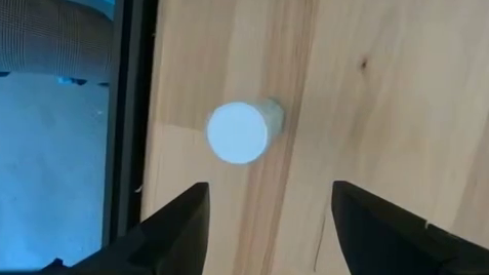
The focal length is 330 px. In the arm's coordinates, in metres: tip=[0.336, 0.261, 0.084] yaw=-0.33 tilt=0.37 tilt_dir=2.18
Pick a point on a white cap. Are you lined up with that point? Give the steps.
White cap: at (239, 130)
Where the gripper would land: (310, 147)
Offset right in the image ≈ -0.022 m
Offset up in the image ≈ 0.017 m
Image right, in the arm's axes = (cos(yaw), sin(yaw)) = (cos(-0.33), sin(-0.33)) = (0.946, -0.324)
Image up, in the arm's axes = (-sin(yaw), cos(yaw)) = (0.324, 0.946)
Move = offset right × image right + offset up × image up = -0.022 × (0.946, -0.324) + 0.017 × (0.324, 0.946) = (-0.015, 0.023) m
Goal = tip + move = (0.336, 0.261) + (-0.015, 0.023) = (0.321, 0.284) m
Length of the move = √((-0.015)² + 0.023²) = 0.027 m
Lined up (within 0.02 m)? 0.027 ≥ 0.02, so no
